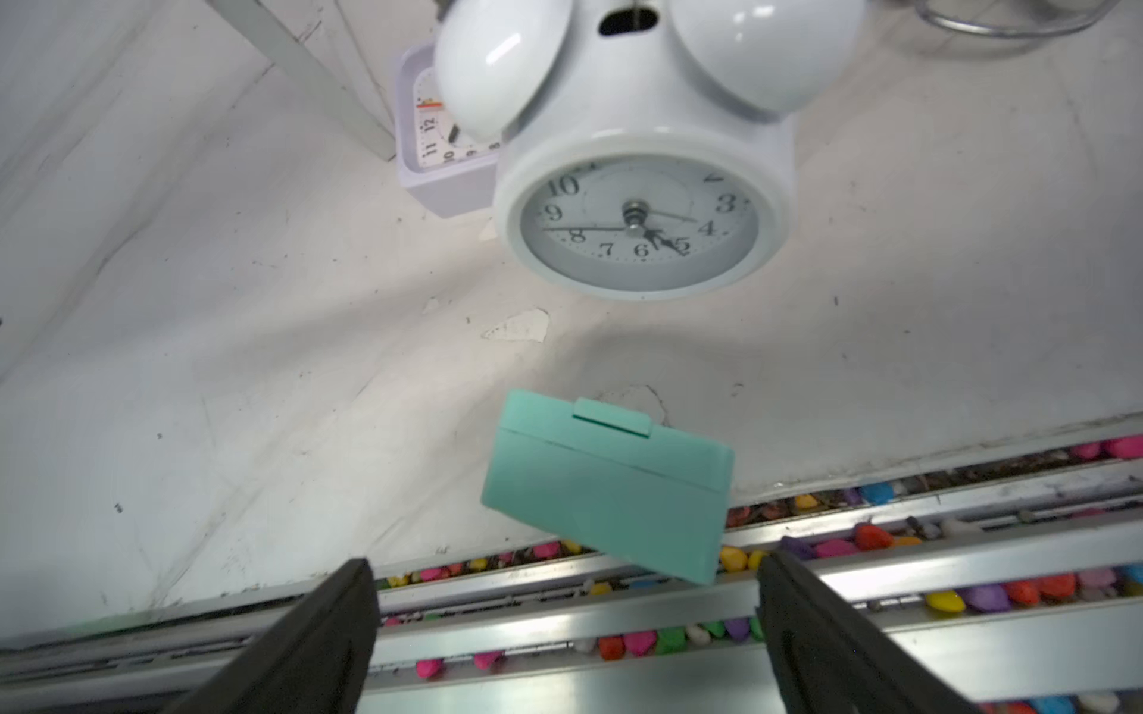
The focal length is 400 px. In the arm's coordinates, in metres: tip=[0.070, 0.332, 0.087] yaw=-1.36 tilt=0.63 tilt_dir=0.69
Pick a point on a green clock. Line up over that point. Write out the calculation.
Green clock: at (608, 489)
Where the gripper would land: (583, 554)
Gap right in the image ≈ 0.006 m
Gap up in the image ≈ 0.016 m
Image right, in the arm's axes = (cos(yaw), sin(yaw)) = (cos(-1.36), sin(-1.36)) = (0.209, -0.978)
Image up, in the arm's axes = (-sin(yaw), cos(yaw)) = (0.978, 0.209)
Move = gap right × image right + gap up × image up = 0.006 × (0.209, -0.978) + 0.016 × (0.978, 0.209) = (0.017, -0.003) m
Target = tip + move = (0.070, 0.332) + (0.017, -0.003) = (0.087, 0.329) m
Distance to move = √(0.017² + (-0.003)²) = 0.017 m
Lined up already (within 0.02 m)? 0.017 < 0.02, so yes
